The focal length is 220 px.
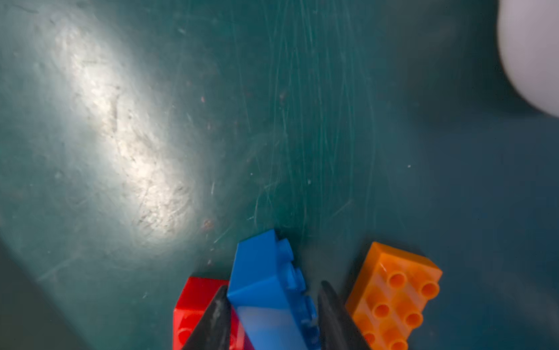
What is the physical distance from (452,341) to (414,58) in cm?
14.5

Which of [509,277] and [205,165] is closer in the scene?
[205,165]

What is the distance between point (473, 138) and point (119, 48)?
0.16 metres

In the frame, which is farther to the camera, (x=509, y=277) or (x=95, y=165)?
(x=509, y=277)

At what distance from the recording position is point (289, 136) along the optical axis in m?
0.10

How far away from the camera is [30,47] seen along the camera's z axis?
8.4 centimetres

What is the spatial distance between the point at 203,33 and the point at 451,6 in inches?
3.93

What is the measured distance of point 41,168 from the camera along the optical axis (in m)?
0.10

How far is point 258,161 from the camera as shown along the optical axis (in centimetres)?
10.2

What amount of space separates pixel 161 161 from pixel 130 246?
0.04 meters

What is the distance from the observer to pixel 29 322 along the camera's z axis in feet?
0.38

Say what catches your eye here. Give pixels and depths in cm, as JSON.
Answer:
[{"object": "blue brick", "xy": [268, 295], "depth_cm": 8.1}]

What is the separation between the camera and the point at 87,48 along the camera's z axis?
85mm

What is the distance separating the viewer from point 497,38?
3.61 inches

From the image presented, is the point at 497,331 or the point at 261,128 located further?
the point at 497,331

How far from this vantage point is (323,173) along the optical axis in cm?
10.5

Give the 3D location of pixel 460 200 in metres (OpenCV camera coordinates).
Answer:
(0.087, 0.011, 0.112)

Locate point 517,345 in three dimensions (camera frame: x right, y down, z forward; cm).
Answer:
(13.5, 9.1, 13.8)
